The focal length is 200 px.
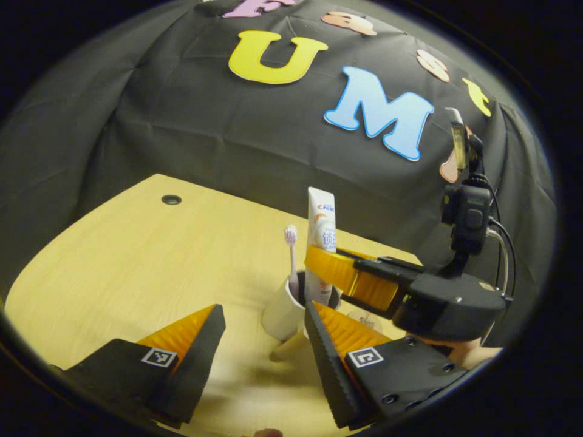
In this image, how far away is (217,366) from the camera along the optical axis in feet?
0.53

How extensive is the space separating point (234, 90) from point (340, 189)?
531 millimetres

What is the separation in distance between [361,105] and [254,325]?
743 mm

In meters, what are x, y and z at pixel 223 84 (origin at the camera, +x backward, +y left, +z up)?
(-0.472, 0.200, 0.513)

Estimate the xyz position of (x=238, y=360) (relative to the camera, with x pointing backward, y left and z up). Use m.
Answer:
(-0.184, 0.060, -0.212)

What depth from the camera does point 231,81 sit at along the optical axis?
47.0cm

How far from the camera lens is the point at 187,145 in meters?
0.56

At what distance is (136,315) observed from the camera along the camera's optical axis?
171mm

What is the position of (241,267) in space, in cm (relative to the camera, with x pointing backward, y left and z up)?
(-36.2, 9.7, -11.1)

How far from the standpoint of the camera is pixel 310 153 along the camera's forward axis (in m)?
0.61

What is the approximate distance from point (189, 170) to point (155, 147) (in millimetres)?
185

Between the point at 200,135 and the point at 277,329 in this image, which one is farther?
the point at 200,135

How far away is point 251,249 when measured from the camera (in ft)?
1.42

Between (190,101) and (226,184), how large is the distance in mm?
381

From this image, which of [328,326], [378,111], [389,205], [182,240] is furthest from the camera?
[389,205]

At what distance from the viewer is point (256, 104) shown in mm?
521

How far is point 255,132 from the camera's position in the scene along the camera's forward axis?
0.56 m

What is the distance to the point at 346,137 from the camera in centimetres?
58.4

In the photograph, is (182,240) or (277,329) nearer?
(277,329)

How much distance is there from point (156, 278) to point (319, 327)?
27.6 centimetres

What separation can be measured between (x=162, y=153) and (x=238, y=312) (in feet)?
2.18

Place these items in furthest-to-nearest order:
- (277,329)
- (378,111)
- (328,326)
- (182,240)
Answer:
(378,111) > (182,240) > (277,329) > (328,326)

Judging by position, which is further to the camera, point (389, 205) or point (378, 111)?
point (389, 205)
